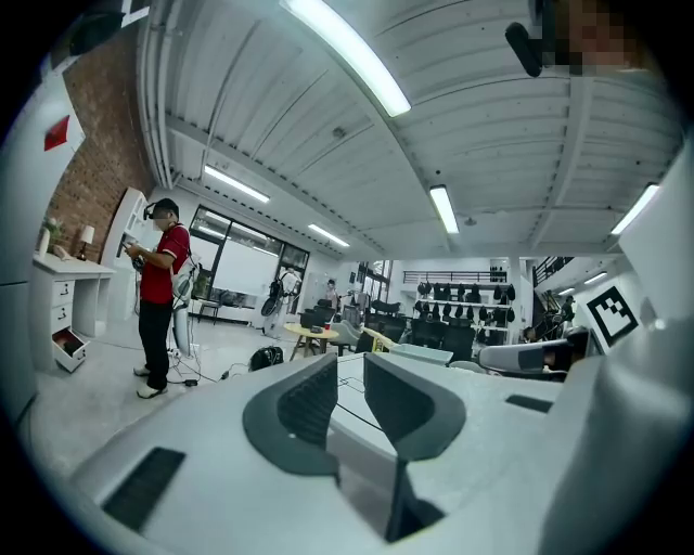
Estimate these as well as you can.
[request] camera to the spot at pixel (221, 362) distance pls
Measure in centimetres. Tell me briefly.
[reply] From the lens, the spot at pixel (221, 362) is about 161.7 cm away.
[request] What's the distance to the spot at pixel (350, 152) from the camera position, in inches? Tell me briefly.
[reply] The depth of the spot at pixel (350, 152) is 69.1 in.
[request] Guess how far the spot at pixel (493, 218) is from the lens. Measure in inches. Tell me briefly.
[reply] Along the camera's viewing axis, the spot at pixel (493, 218) is 87.2 in out.
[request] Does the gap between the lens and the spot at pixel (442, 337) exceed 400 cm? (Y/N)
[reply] N.
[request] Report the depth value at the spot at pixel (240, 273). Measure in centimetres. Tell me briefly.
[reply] Along the camera's viewing axis, the spot at pixel (240, 273) is 366.2 cm out.
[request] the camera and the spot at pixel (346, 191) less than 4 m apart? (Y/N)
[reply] Y.
